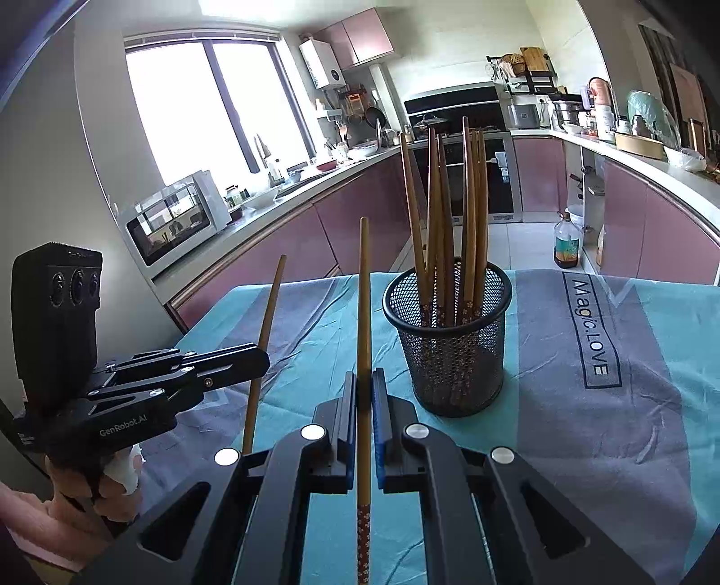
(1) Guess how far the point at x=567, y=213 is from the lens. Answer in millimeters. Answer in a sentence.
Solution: The point at x=567, y=213 sits 1232 millimeters from the camera.
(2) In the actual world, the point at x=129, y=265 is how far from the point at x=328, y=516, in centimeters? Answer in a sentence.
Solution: A string stretched from the point at x=129, y=265 to the point at x=328, y=516 would measure 60.5 centimeters.
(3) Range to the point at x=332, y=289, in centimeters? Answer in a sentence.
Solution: Measured from the camera, the point at x=332, y=289 is 41.6 centimeters away.
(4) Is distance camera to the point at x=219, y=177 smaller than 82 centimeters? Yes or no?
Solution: No
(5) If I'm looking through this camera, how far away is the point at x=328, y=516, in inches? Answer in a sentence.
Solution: The point at x=328, y=516 has a depth from the camera of 6.4 inches.
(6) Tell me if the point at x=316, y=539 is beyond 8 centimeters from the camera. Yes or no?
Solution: Yes
